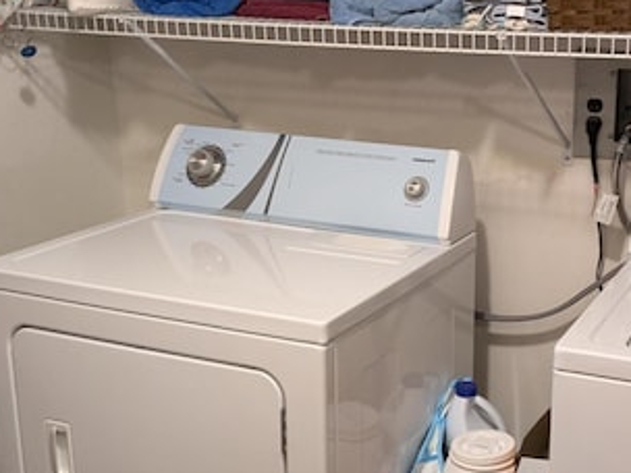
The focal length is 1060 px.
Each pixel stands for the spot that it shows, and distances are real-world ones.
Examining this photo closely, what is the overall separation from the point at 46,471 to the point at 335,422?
2.17ft

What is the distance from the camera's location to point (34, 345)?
2.04m

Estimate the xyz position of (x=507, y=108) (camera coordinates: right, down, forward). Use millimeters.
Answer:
(422, -281, 2311)

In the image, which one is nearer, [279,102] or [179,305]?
[179,305]

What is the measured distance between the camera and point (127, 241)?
2.23 metres

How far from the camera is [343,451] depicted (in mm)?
1812

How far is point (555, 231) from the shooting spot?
91.4 inches

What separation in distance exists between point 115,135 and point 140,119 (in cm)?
9

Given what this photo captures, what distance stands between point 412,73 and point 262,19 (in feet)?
1.31

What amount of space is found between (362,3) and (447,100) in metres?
0.40

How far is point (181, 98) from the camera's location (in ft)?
9.05

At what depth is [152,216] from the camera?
243 cm

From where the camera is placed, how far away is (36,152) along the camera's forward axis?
2659 millimetres

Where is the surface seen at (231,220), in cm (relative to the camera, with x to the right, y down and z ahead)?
(-18, -3, 236)

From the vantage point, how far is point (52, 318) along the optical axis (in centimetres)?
200

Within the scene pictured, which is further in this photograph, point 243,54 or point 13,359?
point 243,54

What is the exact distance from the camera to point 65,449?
81.6 inches

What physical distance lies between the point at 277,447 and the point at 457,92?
96 centimetres

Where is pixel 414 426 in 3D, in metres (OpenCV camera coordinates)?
(0.19, 0.38, 2.08)

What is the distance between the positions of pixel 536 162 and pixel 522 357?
1.54ft
